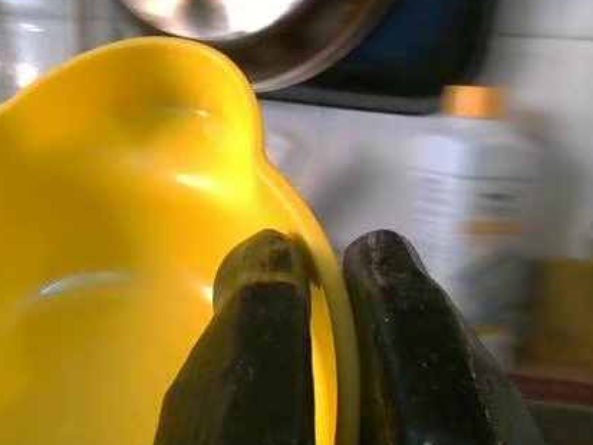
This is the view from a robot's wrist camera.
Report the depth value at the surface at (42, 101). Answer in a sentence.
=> The surface at (42, 101) lies at roughly 127 mm from the camera.
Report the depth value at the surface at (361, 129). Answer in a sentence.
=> The surface at (361, 129) lies at roughly 536 mm from the camera.
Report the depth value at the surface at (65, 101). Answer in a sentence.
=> The surface at (65, 101) lies at roughly 130 mm from the camera.
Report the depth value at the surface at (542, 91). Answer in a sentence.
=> The surface at (542, 91) lies at roughly 516 mm from the camera.
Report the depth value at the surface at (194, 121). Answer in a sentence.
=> The surface at (194, 121) lies at roughly 137 mm from the camera.
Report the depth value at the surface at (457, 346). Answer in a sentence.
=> The surface at (457, 346) lies at roughly 68 mm from the camera.
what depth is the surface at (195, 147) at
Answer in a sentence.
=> Measured from the camera, the surface at (195, 147) is 138 mm away.
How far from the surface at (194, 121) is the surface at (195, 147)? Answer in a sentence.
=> As the crow flies, the surface at (195, 147) to the surface at (194, 121) is 6 mm.
